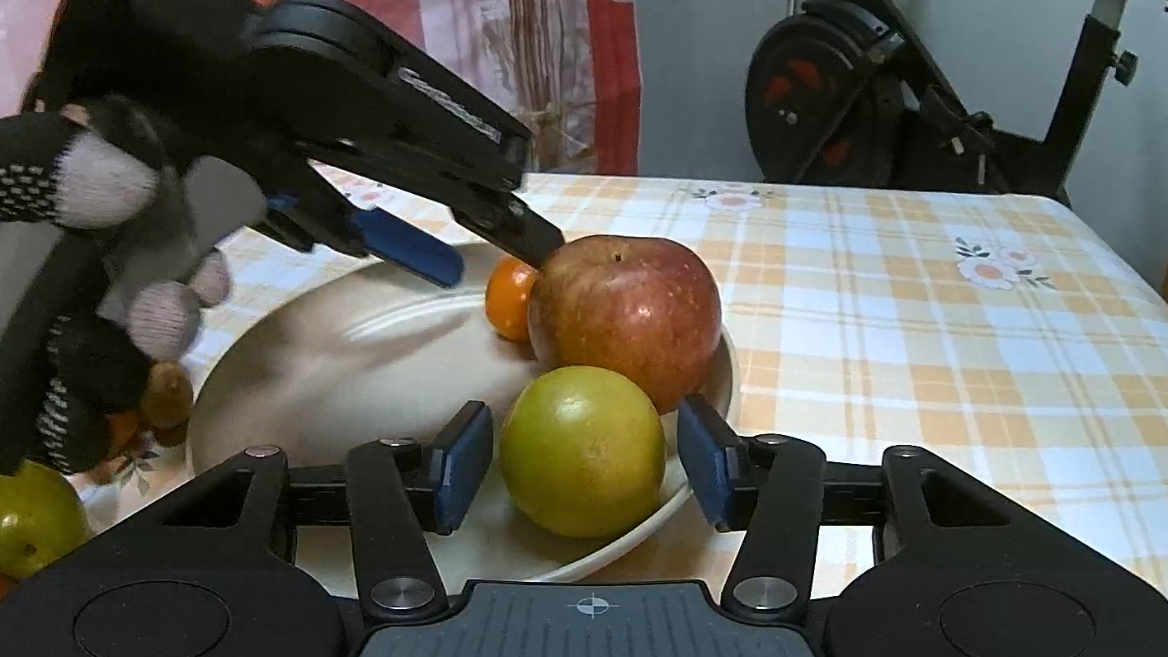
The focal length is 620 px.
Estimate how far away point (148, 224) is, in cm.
13.0
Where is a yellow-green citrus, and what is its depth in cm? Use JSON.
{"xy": [582, 450], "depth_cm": 14.7}
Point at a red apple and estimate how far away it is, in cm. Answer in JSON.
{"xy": [626, 316], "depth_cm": 18.0}
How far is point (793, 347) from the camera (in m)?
0.245
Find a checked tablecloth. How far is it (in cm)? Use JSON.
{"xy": [945, 352], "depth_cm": 23.0}
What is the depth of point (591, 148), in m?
1.034
